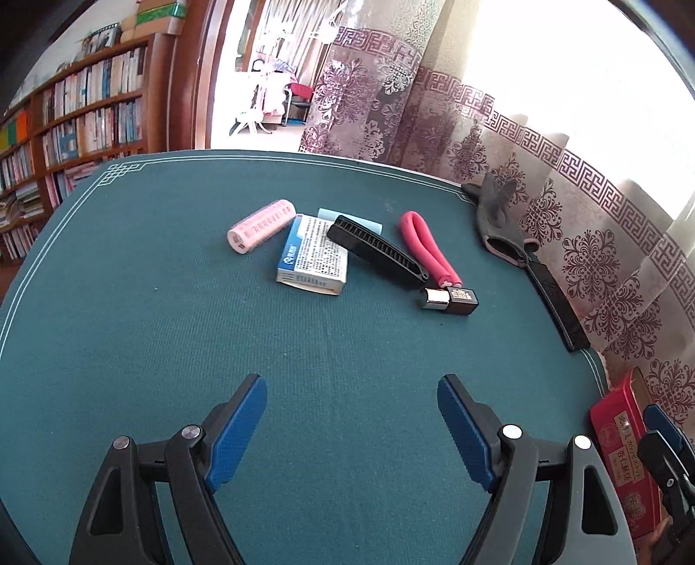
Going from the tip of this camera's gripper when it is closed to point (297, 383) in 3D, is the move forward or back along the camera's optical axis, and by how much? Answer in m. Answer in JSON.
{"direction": "forward", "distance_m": 0.036}

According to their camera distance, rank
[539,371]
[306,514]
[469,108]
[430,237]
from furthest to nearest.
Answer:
1. [469,108]
2. [430,237]
3. [539,371]
4. [306,514]

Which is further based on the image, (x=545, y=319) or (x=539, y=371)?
(x=545, y=319)

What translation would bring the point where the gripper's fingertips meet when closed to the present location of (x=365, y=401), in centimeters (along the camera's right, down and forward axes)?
(0.9, 2.9, 4.0)

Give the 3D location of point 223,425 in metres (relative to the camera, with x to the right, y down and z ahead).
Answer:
(-0.042, 0.039, 0.074)

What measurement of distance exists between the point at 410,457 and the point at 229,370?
5.18 inches

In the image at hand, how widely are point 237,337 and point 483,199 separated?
1.394ft

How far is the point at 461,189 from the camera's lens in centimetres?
48.4

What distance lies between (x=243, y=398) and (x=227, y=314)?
11.0cm

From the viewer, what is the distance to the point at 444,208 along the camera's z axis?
39.3 cm

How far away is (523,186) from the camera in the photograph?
16.96 inches

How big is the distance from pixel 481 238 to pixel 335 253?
0.264 meters

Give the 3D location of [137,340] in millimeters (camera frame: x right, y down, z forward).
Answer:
(-155, 25, 147)

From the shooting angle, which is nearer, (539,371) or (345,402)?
(345,402)

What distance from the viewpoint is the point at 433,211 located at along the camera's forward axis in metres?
0.376

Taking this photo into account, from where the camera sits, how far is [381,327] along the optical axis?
0.214m

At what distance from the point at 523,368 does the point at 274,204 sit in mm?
298

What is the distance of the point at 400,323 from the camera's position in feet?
0.728

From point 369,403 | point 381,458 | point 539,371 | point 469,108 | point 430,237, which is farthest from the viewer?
point 469,108

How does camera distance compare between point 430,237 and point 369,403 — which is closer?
point 369,403

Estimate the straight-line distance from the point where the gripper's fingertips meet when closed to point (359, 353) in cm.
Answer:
6.4

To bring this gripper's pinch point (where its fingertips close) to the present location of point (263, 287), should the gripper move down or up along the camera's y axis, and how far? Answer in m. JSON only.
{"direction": "up", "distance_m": 0.050}

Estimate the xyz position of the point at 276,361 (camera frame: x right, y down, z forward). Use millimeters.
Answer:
(-51, 37, 173)

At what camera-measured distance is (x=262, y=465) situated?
0.421 ft

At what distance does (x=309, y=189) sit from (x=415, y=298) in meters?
0.198

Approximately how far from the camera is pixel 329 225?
0.831 ft

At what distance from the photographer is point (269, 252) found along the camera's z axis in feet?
0.761
